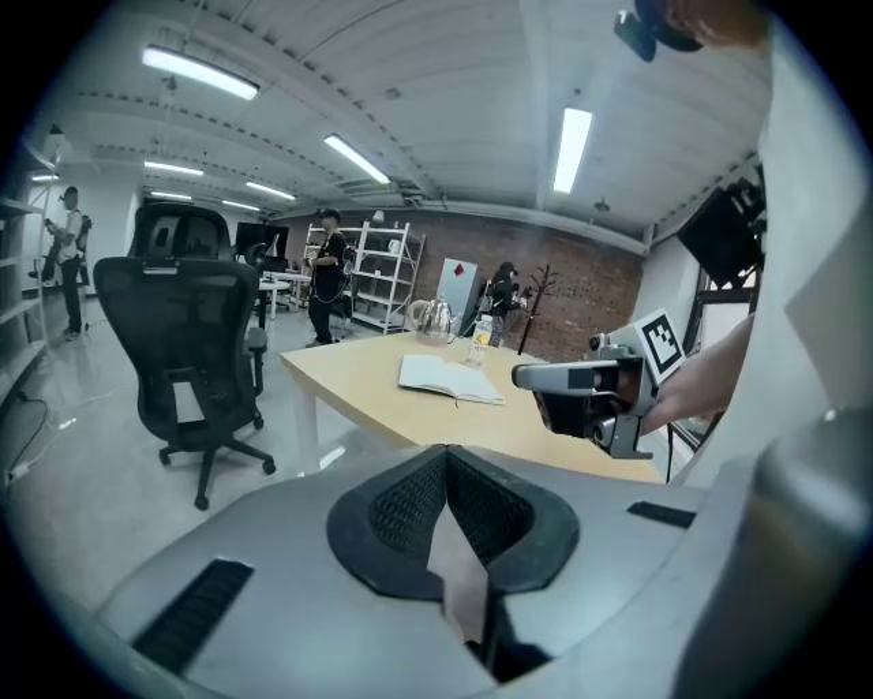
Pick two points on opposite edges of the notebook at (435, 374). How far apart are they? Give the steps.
True size ≈ 28.1 cm
Endpoints: (401, 367), (494, 388)
Size in pixels = √((494 − 401)² + (388 − 367)²) = 95 px
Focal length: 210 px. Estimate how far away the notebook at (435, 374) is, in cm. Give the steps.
Depth = focal length × true size ÷ size in pixels = 210 × 28.1 ÷ 95 = 62.1 cm
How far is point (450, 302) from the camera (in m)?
3.186
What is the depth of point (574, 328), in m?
3.068
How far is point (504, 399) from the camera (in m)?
0.555
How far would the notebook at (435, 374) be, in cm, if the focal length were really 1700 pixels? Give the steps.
Depth = focal length × true size ÷ size in pixels = 1700 × 28.1 ÷ 95 = 502.8 cm
